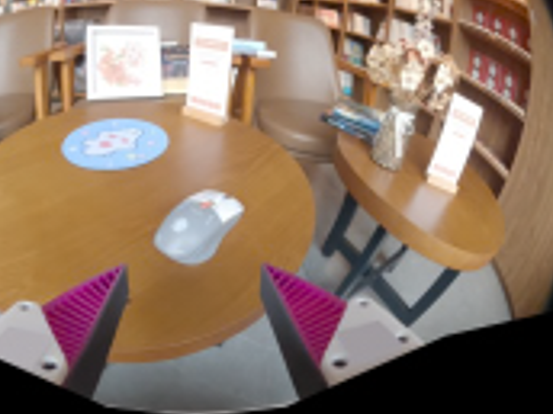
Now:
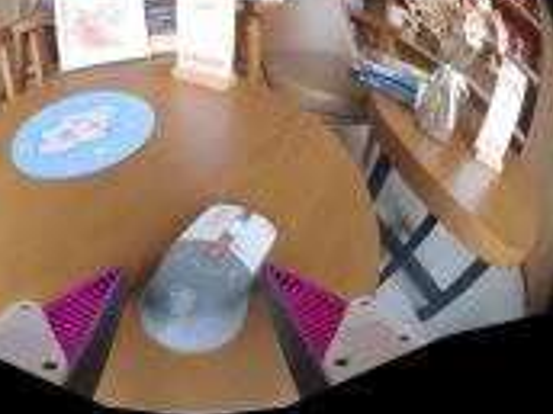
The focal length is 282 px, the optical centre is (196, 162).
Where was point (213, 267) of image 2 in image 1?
[201, 212]
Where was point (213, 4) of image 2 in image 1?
[216, 62]
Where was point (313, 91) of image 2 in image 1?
[294, 133]
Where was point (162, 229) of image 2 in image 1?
[171, 201]
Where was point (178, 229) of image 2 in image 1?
[181, 202]
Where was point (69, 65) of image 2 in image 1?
[94, 96]
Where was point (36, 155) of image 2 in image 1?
[83, 155]
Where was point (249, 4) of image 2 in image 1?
[246, 59]
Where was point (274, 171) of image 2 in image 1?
[246, 177]
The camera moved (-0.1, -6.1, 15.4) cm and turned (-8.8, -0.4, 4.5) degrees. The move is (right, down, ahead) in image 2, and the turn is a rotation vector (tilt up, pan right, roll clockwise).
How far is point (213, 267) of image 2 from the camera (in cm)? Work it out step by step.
Match in image 1: (201, 212)
Lens distortion: too large to triangulate
Depth ≈ 17.1 cm
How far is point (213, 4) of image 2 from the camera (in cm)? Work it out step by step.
Match in image 1: (216, 62)
Lens distortion: too large to triangulate
Depth ≈ 37.5 cm
